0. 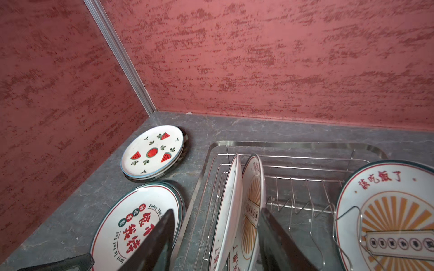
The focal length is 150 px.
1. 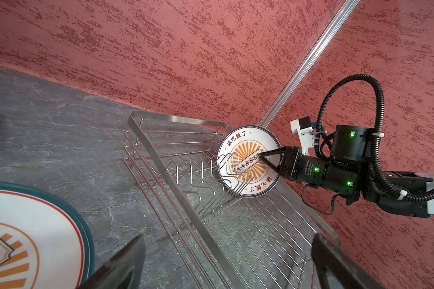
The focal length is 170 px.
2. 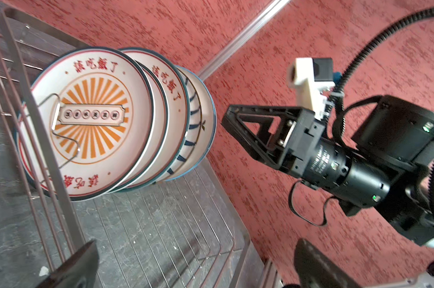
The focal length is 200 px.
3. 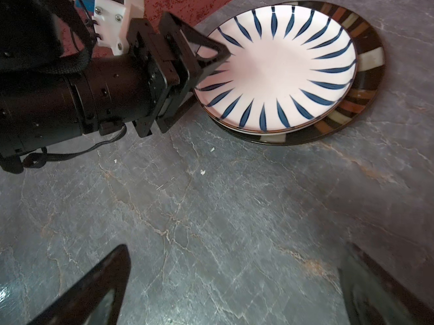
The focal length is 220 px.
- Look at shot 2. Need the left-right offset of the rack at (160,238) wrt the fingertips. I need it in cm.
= left 6
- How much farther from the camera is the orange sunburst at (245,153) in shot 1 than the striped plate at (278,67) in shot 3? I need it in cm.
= 18
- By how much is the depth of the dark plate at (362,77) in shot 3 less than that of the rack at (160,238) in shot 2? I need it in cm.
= 11
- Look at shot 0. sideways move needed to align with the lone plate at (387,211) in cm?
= right 24
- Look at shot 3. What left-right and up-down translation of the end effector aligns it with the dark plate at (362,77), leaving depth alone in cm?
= right 15; up 3
